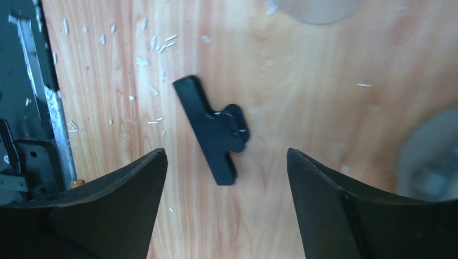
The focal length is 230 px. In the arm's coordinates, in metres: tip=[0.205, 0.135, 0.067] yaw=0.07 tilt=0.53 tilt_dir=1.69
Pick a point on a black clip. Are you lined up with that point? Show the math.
Black clip: at (215, 130)
Spot straight below the gripper: (221, 133)
Gap right in the picture ~ -0.005 m
Gap up in the picture ~ 0.001 m
Picture right, in the arm's axes = (cos(yaw), sin(yaw)) = (cos(0.07), sin(0.07)) = (0.998, 0.070)
Picture up, in the arm's axes = (-sin(yaw), cos(yaw)) = (-0.070, 0.998)
Move = gap right * picture right + gap up * picture up = -0.005 * (0.998, 0.070) + 0.001 * (-0.070, 0.998) = (-0.005, 0.001) m
Goal = tip + move = (0.205, 0.135) + (-0.005, 0.001) = (0.200, 0.136) m
Distance to move = sqrt((-0.005)**2 + 0.001**2) = 0.005 m
Lined up (within 0.02 m)? 0.005 < 0.02, so yes
